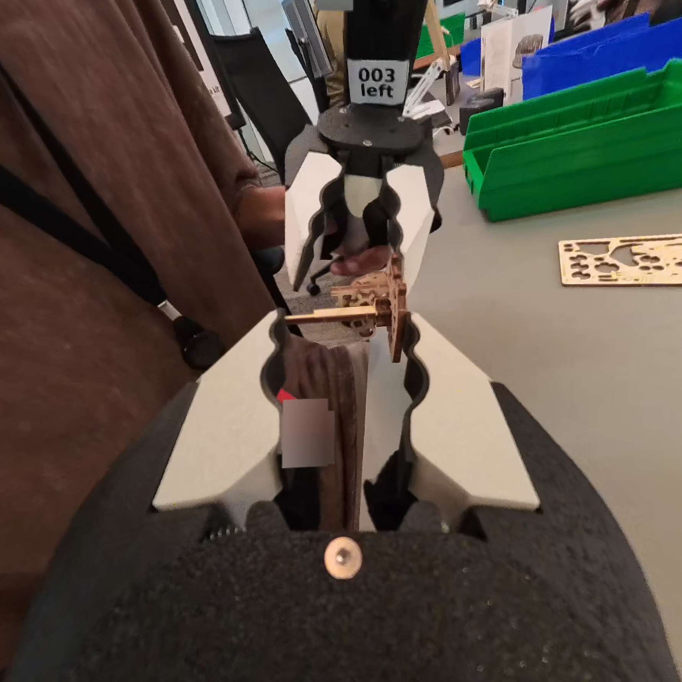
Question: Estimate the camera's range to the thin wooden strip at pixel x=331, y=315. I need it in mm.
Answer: 149

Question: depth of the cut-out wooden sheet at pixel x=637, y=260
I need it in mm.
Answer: 320

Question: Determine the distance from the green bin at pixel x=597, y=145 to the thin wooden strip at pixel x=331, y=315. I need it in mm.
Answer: 443

